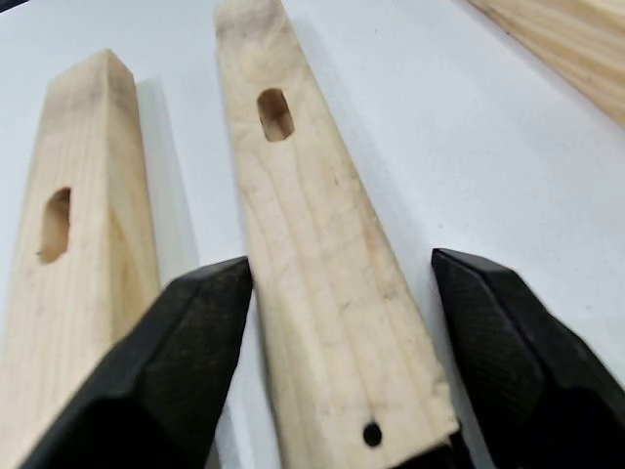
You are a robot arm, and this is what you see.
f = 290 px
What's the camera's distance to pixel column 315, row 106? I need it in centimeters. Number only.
11

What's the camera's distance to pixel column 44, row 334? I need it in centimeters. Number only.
8

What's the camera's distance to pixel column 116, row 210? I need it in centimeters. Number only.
11

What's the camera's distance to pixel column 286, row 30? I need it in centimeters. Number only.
13

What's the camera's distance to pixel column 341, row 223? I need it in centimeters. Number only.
9

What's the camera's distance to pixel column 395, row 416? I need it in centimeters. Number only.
6

